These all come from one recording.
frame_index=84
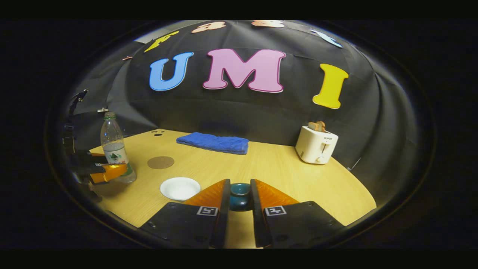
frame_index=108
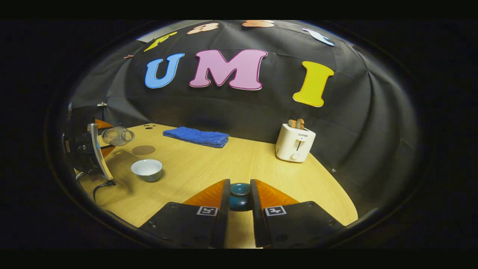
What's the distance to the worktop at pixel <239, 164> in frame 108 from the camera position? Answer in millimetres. around 406 mm
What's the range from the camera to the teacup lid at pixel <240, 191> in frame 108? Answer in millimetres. around 123 mm
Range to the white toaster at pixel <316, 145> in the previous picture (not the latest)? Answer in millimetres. around 392 mm
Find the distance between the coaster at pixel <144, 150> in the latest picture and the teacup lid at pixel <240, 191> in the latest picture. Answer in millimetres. around 457 mm
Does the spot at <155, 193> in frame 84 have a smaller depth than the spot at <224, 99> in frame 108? yes
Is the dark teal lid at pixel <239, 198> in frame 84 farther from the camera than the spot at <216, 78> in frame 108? no
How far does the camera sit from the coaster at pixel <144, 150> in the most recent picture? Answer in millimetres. around 365 mm
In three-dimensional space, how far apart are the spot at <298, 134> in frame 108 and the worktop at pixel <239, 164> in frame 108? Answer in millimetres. around 246 mm
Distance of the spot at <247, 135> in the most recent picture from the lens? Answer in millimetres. around 669 mm
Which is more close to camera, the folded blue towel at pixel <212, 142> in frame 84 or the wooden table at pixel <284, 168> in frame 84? the wooden table
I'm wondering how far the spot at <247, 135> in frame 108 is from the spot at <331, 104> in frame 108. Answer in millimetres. around 518 mm
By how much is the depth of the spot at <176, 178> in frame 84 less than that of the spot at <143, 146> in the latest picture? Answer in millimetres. 168 mm
